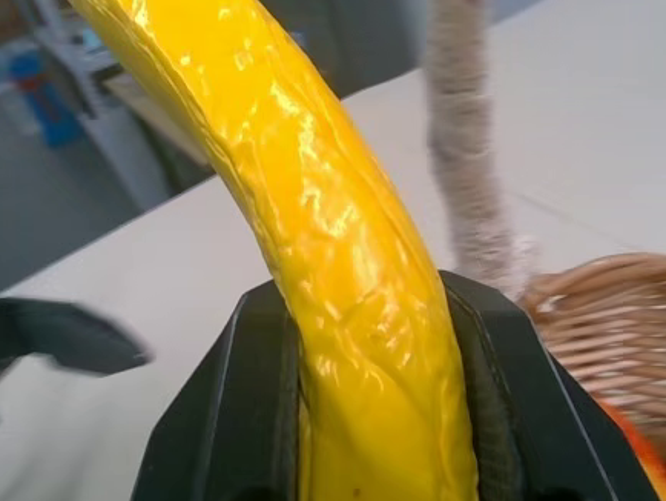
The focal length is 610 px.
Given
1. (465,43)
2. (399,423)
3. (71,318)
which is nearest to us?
(399,423)

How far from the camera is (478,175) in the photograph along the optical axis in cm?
17.0

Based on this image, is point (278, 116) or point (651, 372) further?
point (651, 372)

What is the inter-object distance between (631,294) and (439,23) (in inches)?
4.67

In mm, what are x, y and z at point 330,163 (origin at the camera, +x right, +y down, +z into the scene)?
(0, -11, 75)

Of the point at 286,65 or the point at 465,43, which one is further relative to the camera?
the point at 465,43

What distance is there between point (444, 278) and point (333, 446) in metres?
0.031

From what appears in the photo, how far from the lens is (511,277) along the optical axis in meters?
0.190

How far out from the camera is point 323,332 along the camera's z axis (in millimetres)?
67

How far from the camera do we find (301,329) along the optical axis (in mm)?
69

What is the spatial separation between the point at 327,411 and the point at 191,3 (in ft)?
0.188

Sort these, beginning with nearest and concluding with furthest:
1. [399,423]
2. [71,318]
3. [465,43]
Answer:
[399,423]
[465,43]
[71,318]

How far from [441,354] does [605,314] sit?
0.523ft

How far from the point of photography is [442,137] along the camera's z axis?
16.2 cm

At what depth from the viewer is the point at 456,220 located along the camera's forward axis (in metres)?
0.185

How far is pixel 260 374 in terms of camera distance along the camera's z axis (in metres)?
0.064

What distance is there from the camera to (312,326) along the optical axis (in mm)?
68

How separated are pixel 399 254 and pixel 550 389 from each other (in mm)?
22

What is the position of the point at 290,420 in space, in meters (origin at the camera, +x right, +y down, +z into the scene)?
(-0.004, 0.017, 0.059)

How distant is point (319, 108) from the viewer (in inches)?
3.12

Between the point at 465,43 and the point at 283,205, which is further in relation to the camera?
the point at 465,43

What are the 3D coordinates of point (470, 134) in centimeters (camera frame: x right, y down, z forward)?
(3.6, -3.1, 16.0)
